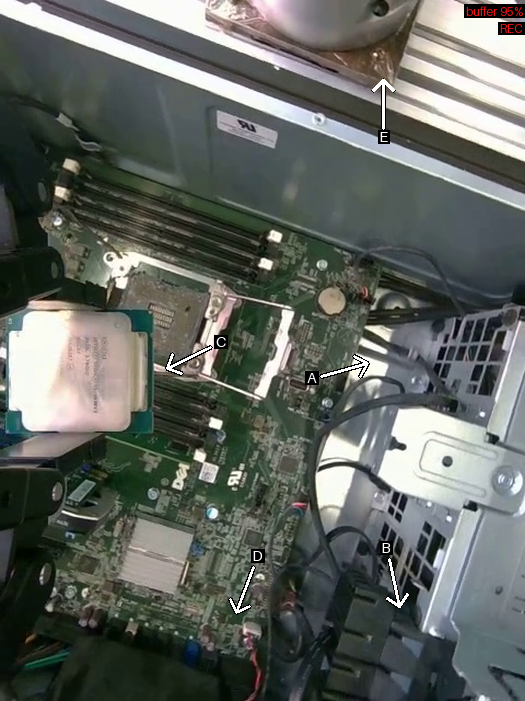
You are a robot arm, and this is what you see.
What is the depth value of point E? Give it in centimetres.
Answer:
The distance from the camera to point E is 33.8 cm.
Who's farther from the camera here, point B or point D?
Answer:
Between point B and point D, the greater distance from the camera belongs to point D.
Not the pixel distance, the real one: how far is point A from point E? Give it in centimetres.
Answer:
Between point A and point E, the distance is 22.3 cm.
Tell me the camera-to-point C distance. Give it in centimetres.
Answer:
Along the camera's viewing axis, point C is 30.8 cm out.
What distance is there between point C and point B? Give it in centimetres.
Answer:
In the real scene, point C and point B are separated by 20.9 cm, point to point.
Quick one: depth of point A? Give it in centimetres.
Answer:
The depth of point A is 33.5 cm.
